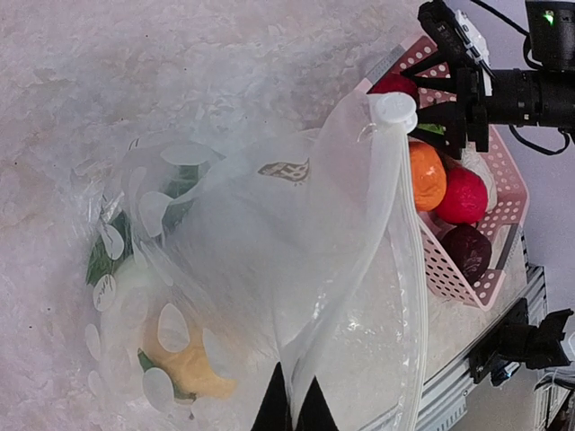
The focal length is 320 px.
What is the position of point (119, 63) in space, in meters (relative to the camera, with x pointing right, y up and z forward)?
(-0.172, 0.156, 0.266)

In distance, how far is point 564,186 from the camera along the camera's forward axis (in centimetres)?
44.8

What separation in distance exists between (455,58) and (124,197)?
0.322 m

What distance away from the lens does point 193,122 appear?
292mm

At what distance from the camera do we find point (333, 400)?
313 millimetres

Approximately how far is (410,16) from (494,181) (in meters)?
0.304

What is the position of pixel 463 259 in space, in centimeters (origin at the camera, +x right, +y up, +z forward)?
(20.7, -5.1, 33.7)

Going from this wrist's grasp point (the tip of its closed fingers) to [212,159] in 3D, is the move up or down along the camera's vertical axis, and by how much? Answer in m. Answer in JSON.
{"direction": "up", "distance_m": 0.106}

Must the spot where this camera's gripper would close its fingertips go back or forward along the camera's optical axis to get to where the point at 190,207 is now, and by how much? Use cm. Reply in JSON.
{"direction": "forward", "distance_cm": 19.4}

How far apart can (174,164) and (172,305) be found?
0.130 metres

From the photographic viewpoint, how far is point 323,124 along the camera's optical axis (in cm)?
34.5

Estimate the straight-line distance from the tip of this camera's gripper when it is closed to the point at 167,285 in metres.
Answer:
0.206

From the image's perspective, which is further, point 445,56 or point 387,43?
point 387,43

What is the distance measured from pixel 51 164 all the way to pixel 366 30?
42.4 cm

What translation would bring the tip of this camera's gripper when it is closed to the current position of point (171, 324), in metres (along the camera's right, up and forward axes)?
(-0.107, -0.047, 0.168)

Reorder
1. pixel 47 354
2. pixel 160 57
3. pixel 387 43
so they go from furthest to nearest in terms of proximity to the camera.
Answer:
pixel 387 43
pixel 160 57
pixel 47 354

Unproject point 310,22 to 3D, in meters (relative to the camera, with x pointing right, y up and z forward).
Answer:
(0.028, 0.248, 0.355)

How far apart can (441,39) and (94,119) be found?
1.057 feet

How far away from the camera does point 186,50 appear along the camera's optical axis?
293 millimetres

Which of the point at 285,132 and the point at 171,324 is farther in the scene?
the point at 285,132

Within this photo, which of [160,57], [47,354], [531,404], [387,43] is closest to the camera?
[47,354]

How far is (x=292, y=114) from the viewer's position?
33.3 centimetres

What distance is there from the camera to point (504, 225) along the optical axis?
1.240ft

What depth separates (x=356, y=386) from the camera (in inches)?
12.45

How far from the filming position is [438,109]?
0.262 meters

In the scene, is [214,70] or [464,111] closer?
[464,111]

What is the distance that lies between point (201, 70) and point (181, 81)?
0.025 meters
